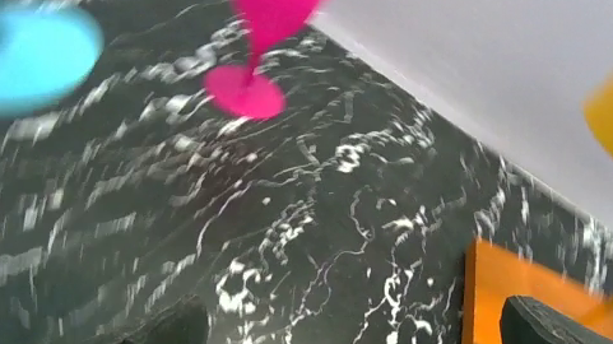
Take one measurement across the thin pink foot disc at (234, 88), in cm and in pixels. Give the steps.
Actual span ≈ 7.5 cm
Edges: (208, 75), (281, 112)
Apparent span = √((281 − 208)² + (112 − 75)²) = 82 px
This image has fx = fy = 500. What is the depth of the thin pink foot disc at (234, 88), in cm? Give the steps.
Distance from the camera = focal length × actual span ÷ apparent span = 500 × 7.5 ÷ 82 = 45.7 cm
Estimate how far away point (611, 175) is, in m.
0.63
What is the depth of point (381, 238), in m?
0.44
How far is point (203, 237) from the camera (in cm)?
36.3
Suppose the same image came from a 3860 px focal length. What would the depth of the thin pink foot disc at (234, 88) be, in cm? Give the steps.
Distance from the camera = focal length × actual span ÷ apparent span = 3860 × 7.5 ÷ 82 = 353.0 cm
